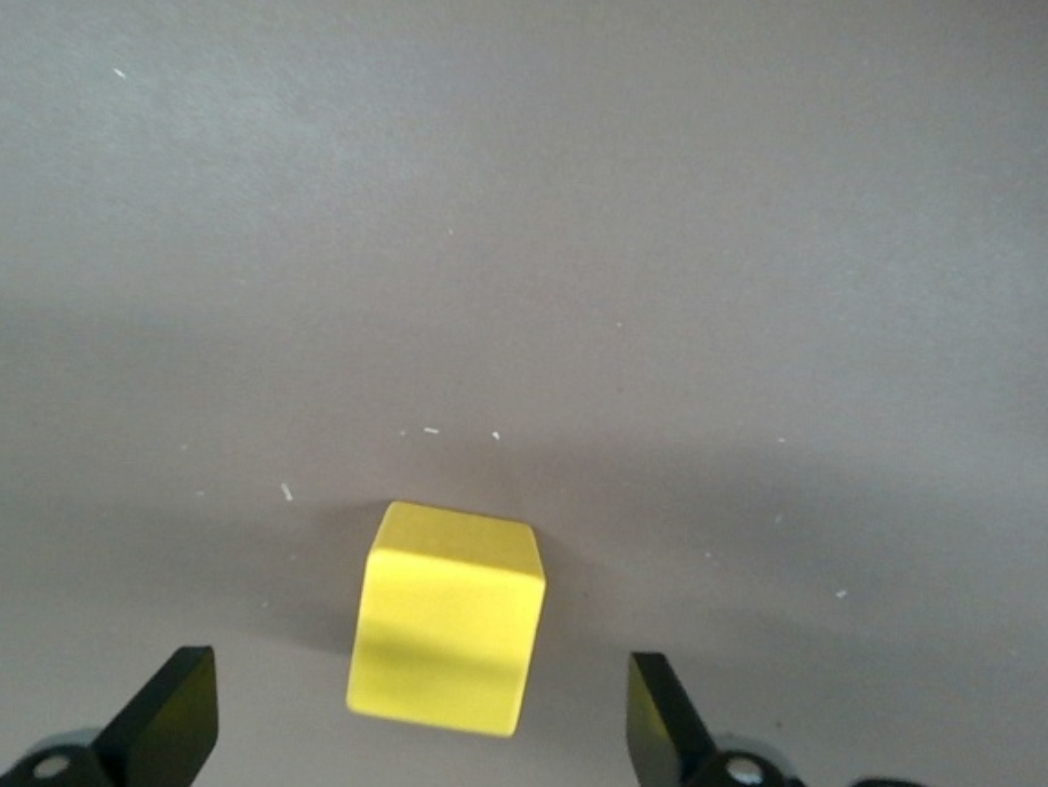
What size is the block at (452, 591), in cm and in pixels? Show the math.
True size ≈ 6.6 cm
Edge pixels: (430, 726), (466, 513)
Apparent size = √((466 - 430)² + (726 - 513)²) = 216 px
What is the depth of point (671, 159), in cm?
21.7
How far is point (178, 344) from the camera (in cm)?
23.1
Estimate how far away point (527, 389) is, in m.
0.230
